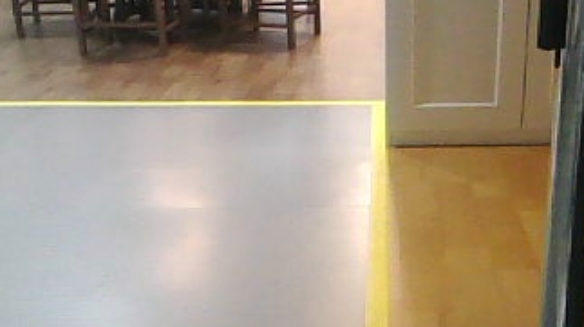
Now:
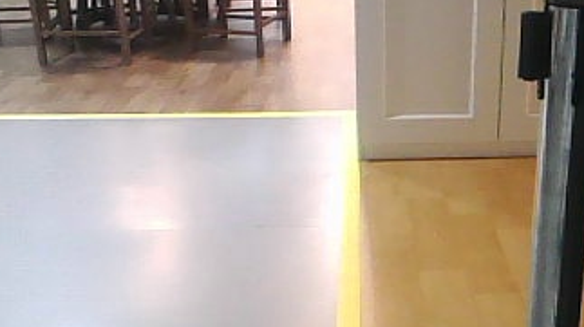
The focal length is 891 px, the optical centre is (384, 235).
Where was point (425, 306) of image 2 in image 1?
[450, 280]
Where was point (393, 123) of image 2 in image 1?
[420, 111]
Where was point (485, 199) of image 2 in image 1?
[508, 184]
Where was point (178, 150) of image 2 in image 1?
[213, 136]
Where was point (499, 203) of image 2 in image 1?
[522, 187]
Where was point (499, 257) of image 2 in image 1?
[521, 237]
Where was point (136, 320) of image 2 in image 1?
[178, 289]
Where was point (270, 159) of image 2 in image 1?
[302, 145]
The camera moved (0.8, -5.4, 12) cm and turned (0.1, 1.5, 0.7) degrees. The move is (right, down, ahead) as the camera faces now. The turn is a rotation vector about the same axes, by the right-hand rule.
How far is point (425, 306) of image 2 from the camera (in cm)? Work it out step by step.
Same point in image 1: (450, 280)
Lens distortion: small
With the camera's turn undone = (450, 280) rotated by (-0.1, -1.5, -0.7) degrees = (427, 281)
Parallax in y = 281 - 306 = -25 px
Pixels from centre = 281 - 235 = 46 px
Depth = (focal length × move down - pixels from centre × move ahead) / parallax = (891 × (-5.4) - 46 × 12) / (-25) = (-4811.4 - 552) / (-25) = -5363.4 / (-25) = 214.5 cm
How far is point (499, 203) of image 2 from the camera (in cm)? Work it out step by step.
Same point in image 1: (522, 187)
Lens distortion: small
With the camera's turn undone = (522, 187) rotated by (-0.1, -1.5, -0.7) degrees = (498, 187)
Parallax in y = 187 - 203 = -16 px
Pixels from centre = 187 - 235 = -48 px
Depth = (focal length × move down - pixels from centre × move ahead) / parallax = (891 × (-5.4) - (-48) × 12) / (-16) = (-4811.4 - (-576)) / (-16) = -4235.4 / (-16) = 264.7 cm
